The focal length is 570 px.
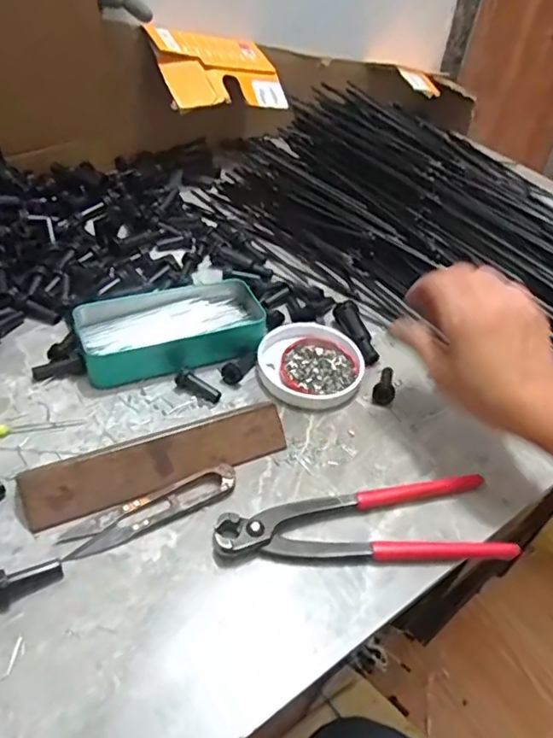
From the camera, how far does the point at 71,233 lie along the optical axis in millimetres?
593

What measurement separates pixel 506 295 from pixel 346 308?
16.9 cm

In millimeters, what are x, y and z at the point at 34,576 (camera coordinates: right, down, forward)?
(-141, 121, 336)

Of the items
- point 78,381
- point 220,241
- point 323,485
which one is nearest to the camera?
point 323,485

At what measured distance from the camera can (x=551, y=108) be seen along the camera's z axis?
170.0 centimetres

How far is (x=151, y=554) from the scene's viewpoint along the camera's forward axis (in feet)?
1.182

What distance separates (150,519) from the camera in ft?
1.234

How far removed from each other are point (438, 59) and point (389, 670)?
3.561 ft

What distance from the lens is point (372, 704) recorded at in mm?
1003

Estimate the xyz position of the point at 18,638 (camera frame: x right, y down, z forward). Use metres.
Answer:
(-0.143, 0.149, 0.318)

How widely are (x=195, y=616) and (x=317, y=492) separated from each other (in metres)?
0.119

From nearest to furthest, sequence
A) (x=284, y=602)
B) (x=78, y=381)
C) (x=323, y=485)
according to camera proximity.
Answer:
(x=284, y=602)
(x=323, y=485)
(x=78, y=381)

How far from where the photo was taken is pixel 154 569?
353 mm

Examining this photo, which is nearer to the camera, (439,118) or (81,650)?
(81,650)

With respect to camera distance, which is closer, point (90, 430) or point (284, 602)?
point (284, 602)

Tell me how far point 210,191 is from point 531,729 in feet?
3.585

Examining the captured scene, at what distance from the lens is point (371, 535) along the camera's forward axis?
390 millimetres

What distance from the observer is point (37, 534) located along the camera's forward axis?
0.363 m

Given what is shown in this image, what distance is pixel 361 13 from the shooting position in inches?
35.24

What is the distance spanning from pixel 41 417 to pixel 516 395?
337mm

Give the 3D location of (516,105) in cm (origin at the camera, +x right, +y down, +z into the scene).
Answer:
(73.0, -80.0, 174.8)

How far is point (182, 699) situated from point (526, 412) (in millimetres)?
264

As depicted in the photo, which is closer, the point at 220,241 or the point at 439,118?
the point at 220,241
